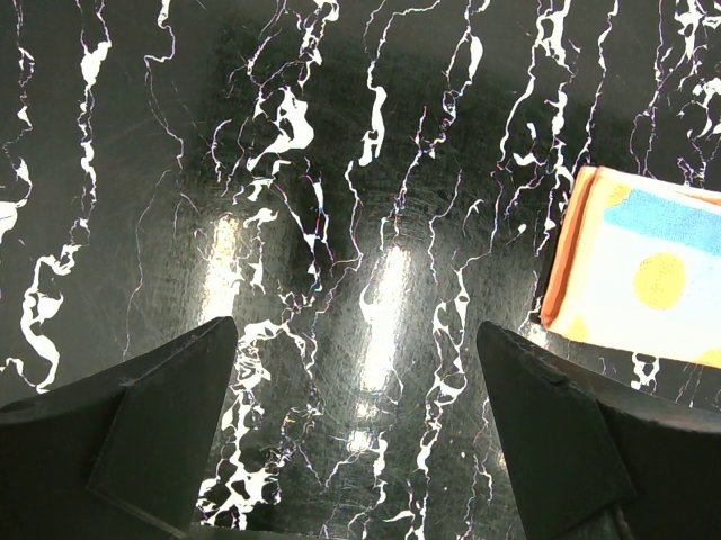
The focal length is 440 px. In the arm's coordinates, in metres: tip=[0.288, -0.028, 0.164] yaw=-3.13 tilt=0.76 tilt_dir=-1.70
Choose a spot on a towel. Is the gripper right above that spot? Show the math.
Towel: at (634, 286)
Spot straight below the gripper: (329, 276)
Error right in the image ≈ 0.225 m
Error up in the image ≈ -0.007 m
Image right, in the arm's axes = (cos(yaw), sin(yaw)) = (cos(-3.13), sin(-3.13)) = (-1.000, -0.012)
Image up, in the arm's axes = (-sin(yaw), cos(yaw)) = (0.012, -1.000)
Move = error right × image right + error up × image up = 0.225 × (-1.000, -0.012) + (-0.007) × (0.012, -1.000) = (-0.225, 0.004) m
New position = tip + move = (0.288, -0.028) + (-0.225, 0.004) = (0.063, -0.024) m
Length of the move = √((-0.225)² + 0.004²) = 0.225 m
Lined up (within 0.02 m)? 0.225 ≥ 0.02, so no
